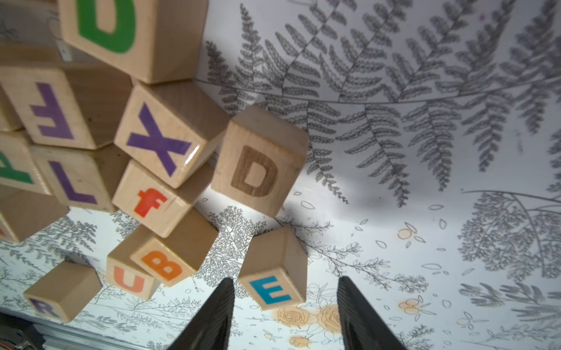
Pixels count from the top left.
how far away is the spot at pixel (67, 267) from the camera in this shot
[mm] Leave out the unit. 171
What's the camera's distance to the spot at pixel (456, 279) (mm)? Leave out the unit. 124
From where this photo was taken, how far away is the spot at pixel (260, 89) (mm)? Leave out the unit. 88
